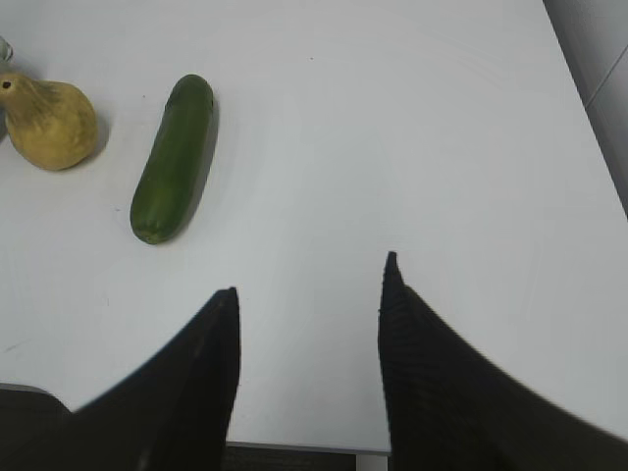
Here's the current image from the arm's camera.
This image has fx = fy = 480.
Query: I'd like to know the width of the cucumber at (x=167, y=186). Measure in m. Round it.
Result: Looks like 0.04 m.
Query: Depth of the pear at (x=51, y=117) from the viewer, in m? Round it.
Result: Looks like 0.37 m.
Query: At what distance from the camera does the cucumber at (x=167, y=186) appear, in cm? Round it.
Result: The cucumber at (x=167, y=186) sits about 36 cm away.
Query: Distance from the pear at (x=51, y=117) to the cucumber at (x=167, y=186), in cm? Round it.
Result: Approximately 11 cm.
